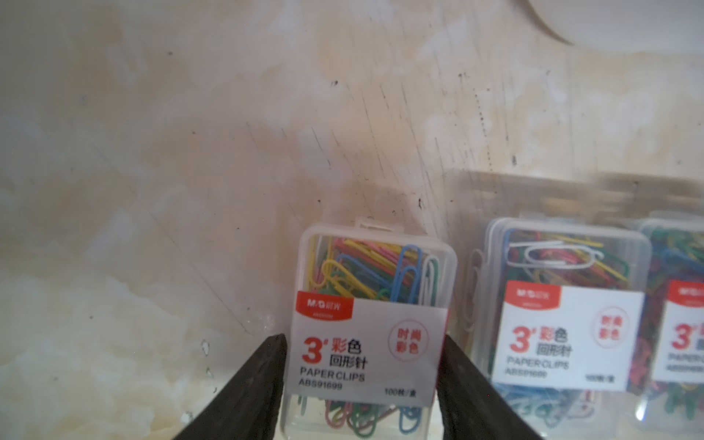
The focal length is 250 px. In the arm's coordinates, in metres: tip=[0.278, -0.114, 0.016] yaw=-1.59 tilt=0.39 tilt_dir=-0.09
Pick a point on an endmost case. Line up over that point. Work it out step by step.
Endmost case: pixel (371, 305)
Where the gripper would land: (354, 351)
Offset right in the picture ≈ 0.004 m
Offset up in the picture ≈ 0.026 m
Picture right, in the arm's axes = (cos(yaw), sin(yaw)) = (cos(-1.59), sin(-1.59)) = (-0.019, -1.000)
Picture up, in the arm's axes = (-sin(yaw), cos(yaw)) = (1.000, -0.019)
Move = offset right · picture right + offset up · picture up = 0.004 · (-0.019, -1.000) + 0.026 · (1.000, -0.019) = (0.026, -0.004) m
New position = tip + move = (0.278, -0.114) + (0.026, -0.004) = (0.304, -0.118) m
Length of the move = √(0.026² + (-0.004)²) = 0.026 m
Lined up to begin with (within 0.02 m)? 0.026 ≥ 0.02, so no
